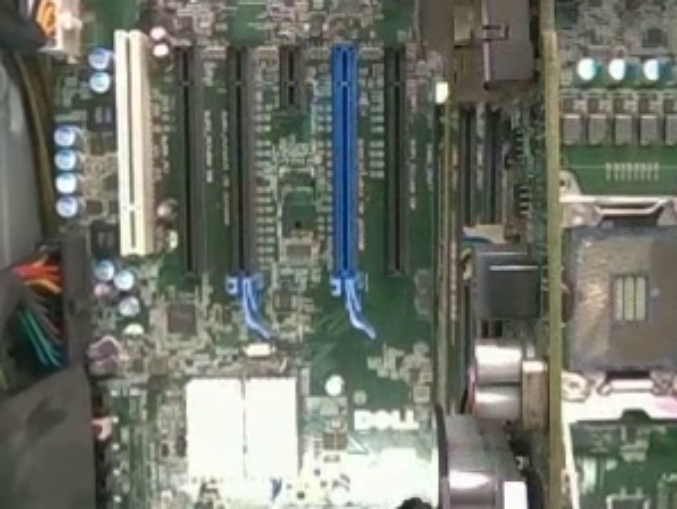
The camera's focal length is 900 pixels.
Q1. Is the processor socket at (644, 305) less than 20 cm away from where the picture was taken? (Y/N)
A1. N

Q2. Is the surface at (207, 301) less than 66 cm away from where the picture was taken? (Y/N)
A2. Y

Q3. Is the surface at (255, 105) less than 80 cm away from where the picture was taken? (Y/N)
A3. Y

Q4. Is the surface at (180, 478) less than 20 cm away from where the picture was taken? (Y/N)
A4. N

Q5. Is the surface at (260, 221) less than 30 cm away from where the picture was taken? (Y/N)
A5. N

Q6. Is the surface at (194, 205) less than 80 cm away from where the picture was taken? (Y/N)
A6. Y

